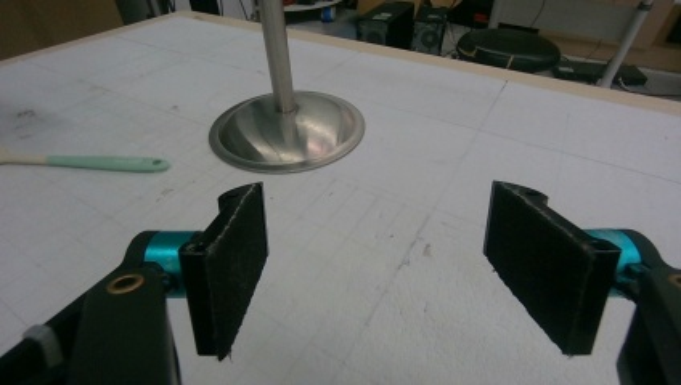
Find the brush handle. Give the pixel, then the depth in inches.
(103, 161), 11.5 in
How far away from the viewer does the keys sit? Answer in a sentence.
I don't see the keys anywhere in the frame.
Looking at this photo, what's the depth of pixel (146, 95)? Tell me briefly.
Depth: 15.7 in.
